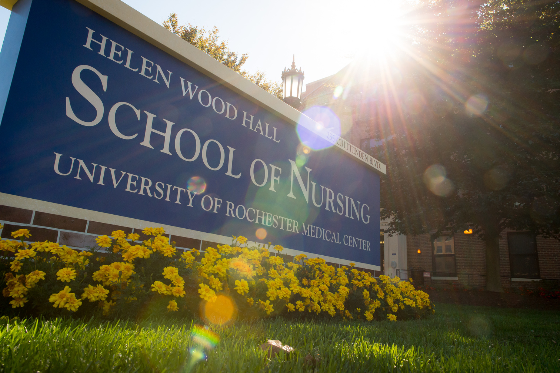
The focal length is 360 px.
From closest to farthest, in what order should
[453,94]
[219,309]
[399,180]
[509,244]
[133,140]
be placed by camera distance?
[219,309], [133,140], [453,94], [399,180], [509,244]

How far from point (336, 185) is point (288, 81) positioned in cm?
207

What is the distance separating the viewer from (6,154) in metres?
2.86

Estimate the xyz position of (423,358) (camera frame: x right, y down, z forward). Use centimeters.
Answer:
(85, 102, 213)

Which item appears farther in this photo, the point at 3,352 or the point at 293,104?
the point at 293,104

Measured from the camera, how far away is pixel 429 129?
44.2 ft

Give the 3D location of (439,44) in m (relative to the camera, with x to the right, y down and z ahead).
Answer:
(5.68, -5.07, 12.88)

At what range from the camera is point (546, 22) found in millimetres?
10854

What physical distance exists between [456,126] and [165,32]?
11141 millimetres

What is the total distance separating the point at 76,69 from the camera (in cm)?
333

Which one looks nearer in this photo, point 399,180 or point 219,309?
point 219,309

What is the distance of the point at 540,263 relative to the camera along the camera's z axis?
16461 mm

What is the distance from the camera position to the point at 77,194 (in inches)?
127

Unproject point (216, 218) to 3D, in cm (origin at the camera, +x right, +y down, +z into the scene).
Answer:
(-76, 38, 433)

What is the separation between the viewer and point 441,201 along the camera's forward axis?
1343cm

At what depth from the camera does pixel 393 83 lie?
554 inches

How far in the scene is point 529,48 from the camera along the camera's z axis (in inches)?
451

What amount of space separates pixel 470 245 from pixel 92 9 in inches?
772

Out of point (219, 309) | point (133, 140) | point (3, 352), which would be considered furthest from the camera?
point (133, 140)

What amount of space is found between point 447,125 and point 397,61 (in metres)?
3.29

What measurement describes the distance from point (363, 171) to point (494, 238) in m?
9.27

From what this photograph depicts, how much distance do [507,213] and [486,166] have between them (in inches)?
68.9
